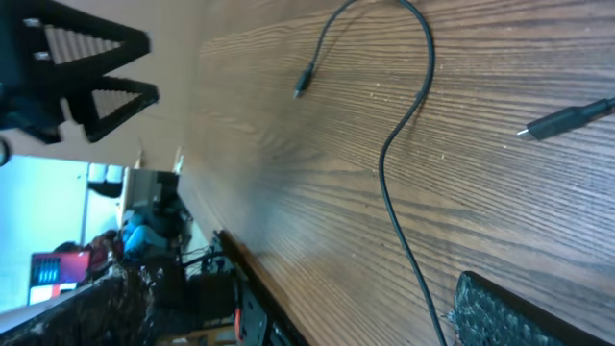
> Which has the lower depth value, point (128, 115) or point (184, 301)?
point (128, 115)
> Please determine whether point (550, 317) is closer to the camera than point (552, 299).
Yes.
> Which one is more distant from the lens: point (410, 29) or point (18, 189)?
point (18, 189)
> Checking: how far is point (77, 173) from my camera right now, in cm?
301.9
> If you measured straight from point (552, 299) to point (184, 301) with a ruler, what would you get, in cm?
36.1
